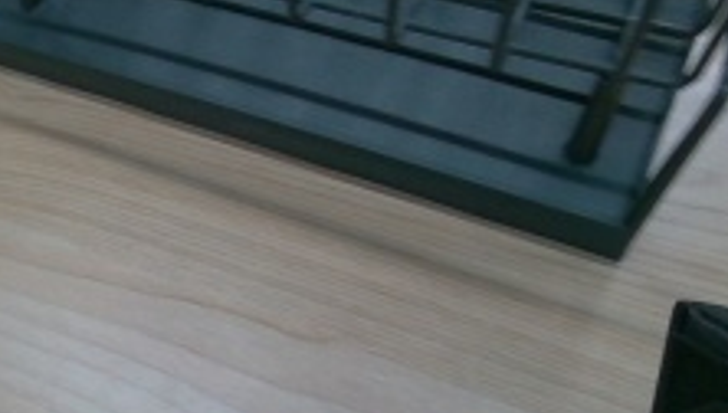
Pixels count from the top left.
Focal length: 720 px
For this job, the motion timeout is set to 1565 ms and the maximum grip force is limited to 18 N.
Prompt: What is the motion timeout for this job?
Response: The motion timeout for this job is 1565 ms.

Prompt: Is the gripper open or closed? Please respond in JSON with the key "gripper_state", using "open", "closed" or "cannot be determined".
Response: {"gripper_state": "cannot be determined"}

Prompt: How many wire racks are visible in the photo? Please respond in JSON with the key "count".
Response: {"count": 1}

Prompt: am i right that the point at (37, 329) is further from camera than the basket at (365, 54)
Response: nope

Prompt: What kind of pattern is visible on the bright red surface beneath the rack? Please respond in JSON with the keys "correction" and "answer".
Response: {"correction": "The surface is not bright red; it is a pale, light brown colour.", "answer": "It has a wood-grain pattern."}

